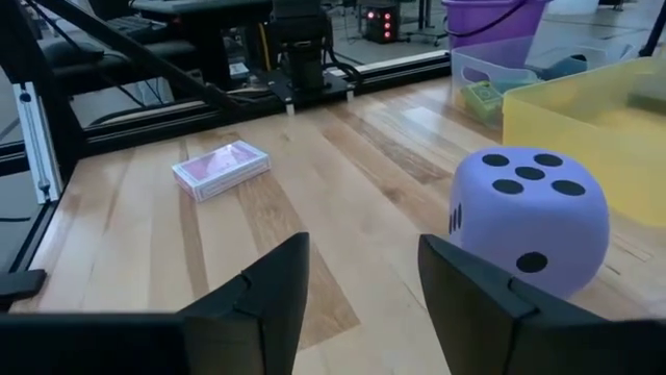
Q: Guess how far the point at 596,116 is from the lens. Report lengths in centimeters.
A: About 44.1 cm from the camera.
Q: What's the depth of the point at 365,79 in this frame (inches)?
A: I'd estimate 24.0 in.
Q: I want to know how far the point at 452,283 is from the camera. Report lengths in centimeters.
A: Around 8.2 cm.
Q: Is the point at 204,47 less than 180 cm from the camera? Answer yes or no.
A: Yes
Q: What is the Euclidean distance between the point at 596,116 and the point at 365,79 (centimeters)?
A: Somewhere around 34.7 cm.
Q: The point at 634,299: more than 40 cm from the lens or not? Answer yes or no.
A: No
